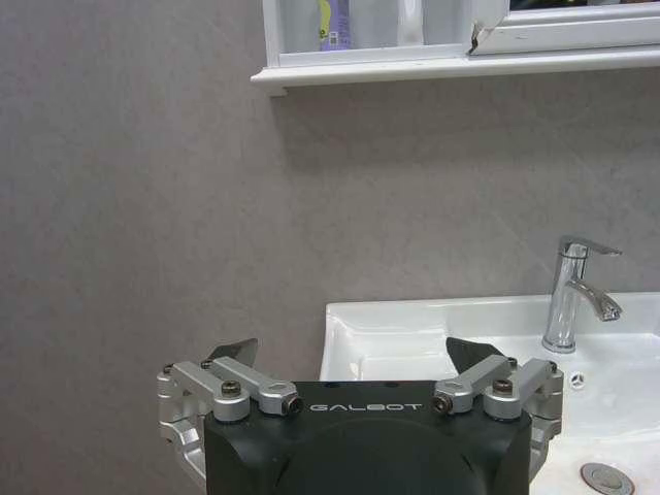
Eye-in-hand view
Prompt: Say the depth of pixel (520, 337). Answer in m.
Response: 0.714 meters

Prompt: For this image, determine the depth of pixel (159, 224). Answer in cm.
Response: 72.6 centimeters

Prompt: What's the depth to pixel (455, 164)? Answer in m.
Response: 0.680 meters

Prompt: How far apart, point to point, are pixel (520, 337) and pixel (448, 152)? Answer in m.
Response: 0.350 meters

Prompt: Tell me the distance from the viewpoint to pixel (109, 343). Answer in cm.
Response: 79.0 centimeters

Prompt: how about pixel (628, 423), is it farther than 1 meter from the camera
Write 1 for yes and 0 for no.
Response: 0

